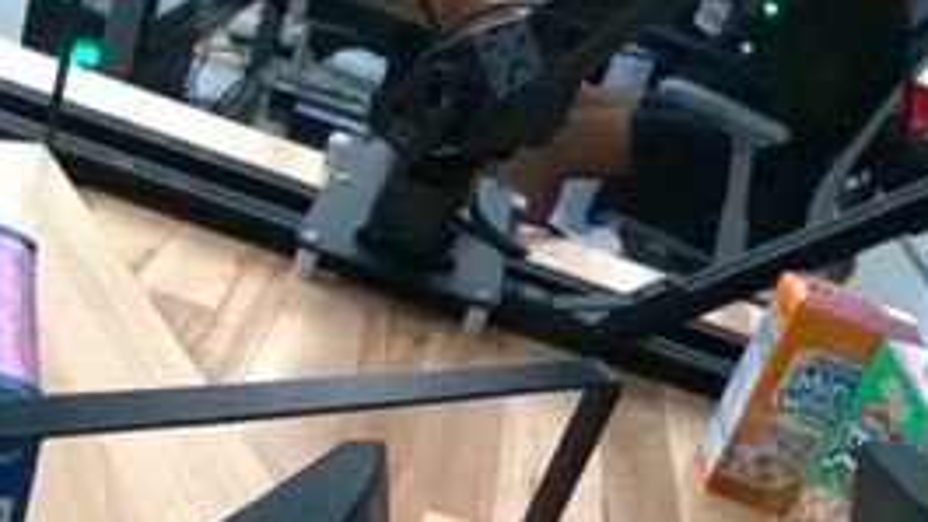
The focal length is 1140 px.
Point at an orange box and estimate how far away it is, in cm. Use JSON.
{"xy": [824, 327], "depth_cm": 58.9}
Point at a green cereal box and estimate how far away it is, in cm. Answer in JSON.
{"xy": [912, 408], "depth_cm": 53.9}
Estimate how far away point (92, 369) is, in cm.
44.8
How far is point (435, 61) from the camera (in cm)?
66.4
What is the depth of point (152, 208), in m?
0.690
